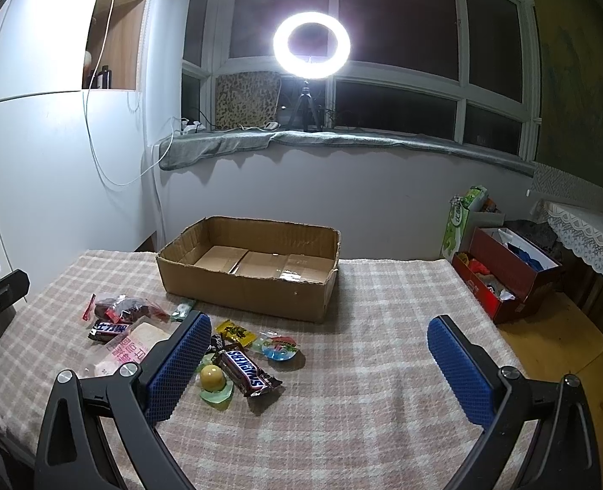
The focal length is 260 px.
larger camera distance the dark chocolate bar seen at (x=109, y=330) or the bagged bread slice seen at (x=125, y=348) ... dark chocolate bar
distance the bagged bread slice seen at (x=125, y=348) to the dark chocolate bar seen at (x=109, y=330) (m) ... 0.077
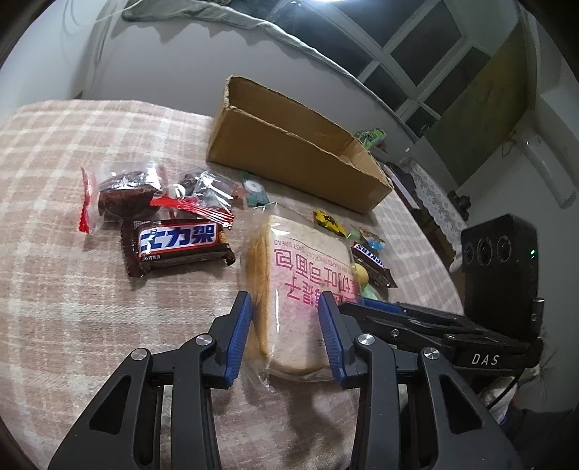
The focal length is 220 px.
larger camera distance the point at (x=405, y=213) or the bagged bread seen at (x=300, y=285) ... point at (x=405, y=213)
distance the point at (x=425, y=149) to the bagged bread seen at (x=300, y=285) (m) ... 1.428
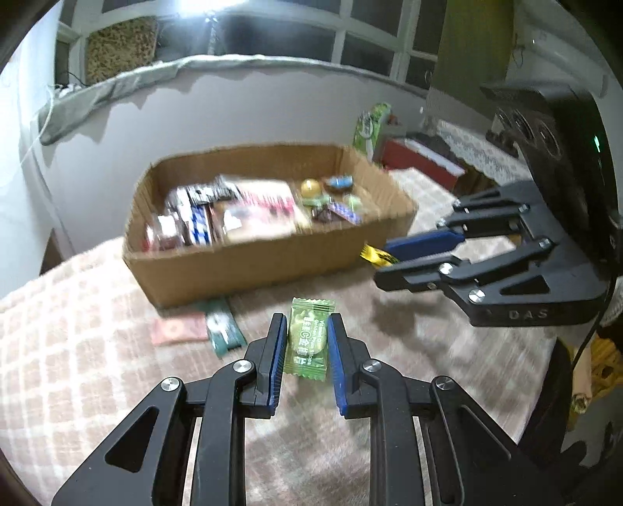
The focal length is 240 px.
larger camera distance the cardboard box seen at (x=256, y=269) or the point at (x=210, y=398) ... cardboard box seen at (x=256, y=269)
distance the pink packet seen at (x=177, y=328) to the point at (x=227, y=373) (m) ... 0.114
